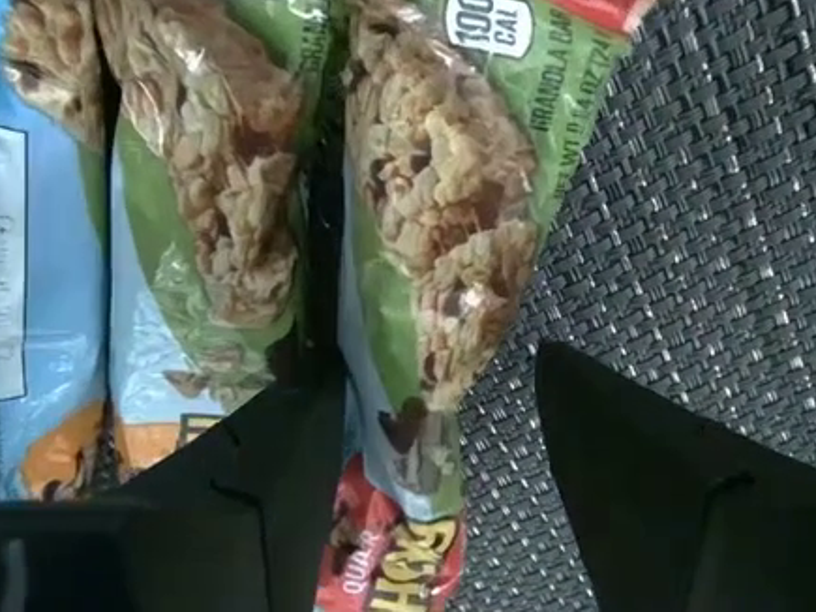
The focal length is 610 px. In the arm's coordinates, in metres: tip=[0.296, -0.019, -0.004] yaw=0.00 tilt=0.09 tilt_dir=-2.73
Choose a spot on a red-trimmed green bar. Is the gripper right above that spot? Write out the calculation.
Red-trimmed green bar: at (445, 218)
Going straight down, the gripper lands at: (454, 373)
Offset right in the picture ≈ -0.003 m
Offset up in the picture ≈ 0.036 m
Picture right, in the arm's axes = (cos(yaw), sin(yaw)) = (cos(0.00), sin(0.00)) = (1.000, 0.000)
Picture up, in the arm's axes = (-sin(yaw), cos(yaw)) = (0.000, 1.000)
Move = offset right × picture right + offset up × picture up = -0.003 × (1.000, 0.000) + 0.036 × (0.000, 1.000) = (-0.003, 0.036) m
Target = tip + move = (0.296, -0.019) + (-0.003, 0.036) = (0.293, 0.017) m
Distance to move = √((-0.003)² + 0.036²) = 0.036 m
Lined up (within 0.02 m)? 0.036 ≥ 0.02, so no
